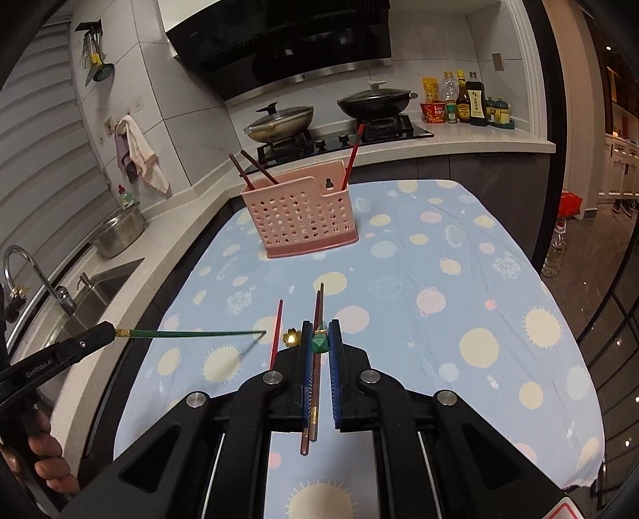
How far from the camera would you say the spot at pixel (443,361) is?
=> Along the camera's viewing axis, the spot at pixel (443,361) is 241 mm out.
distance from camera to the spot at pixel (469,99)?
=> The spot at pixel (469,99) sits 765 mm from the camera.
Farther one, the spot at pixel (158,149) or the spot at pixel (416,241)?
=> Of the pair the spot at pixel (158,149) and the spot at pixel (416,241), the one farther out is the spot at pixel (158,149).
